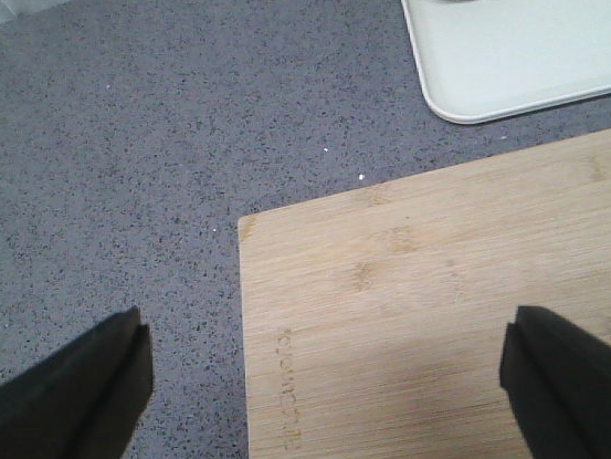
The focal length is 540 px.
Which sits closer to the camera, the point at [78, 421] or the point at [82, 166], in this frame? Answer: point at [78, 421]
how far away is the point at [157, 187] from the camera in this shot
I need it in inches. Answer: 17.1
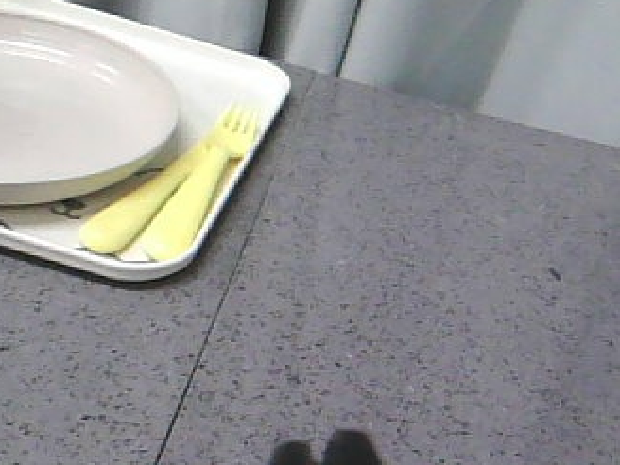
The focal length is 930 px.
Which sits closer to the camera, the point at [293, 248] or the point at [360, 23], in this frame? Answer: point at [293, 248]
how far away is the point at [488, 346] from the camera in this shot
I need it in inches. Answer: 17.5
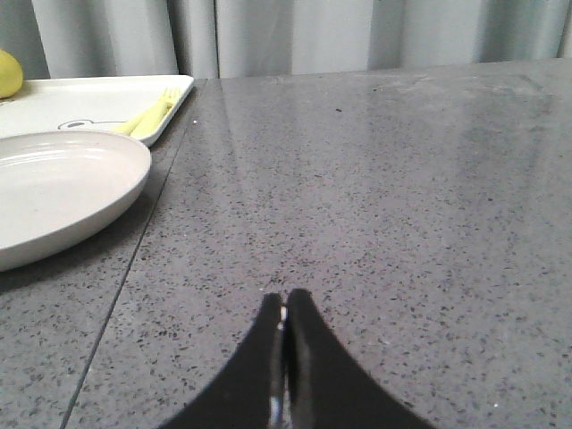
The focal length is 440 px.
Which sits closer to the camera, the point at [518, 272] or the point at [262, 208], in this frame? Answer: point at [518, 272]
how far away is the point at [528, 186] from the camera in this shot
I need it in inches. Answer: 12.6
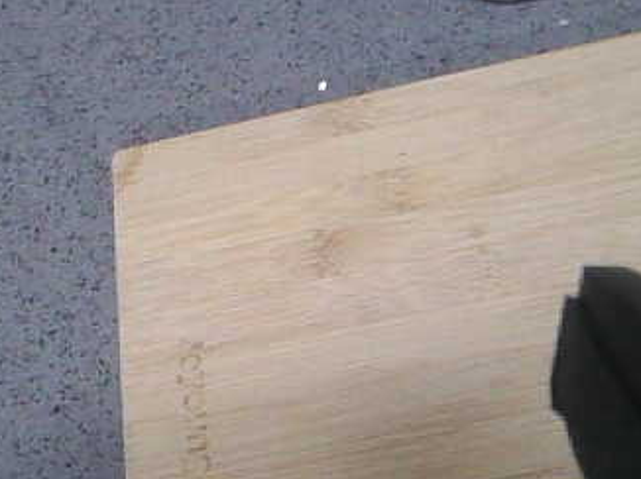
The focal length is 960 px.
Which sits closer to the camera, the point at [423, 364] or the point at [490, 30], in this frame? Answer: point at [423, 364]
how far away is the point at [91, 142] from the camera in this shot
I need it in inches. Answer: 16.2
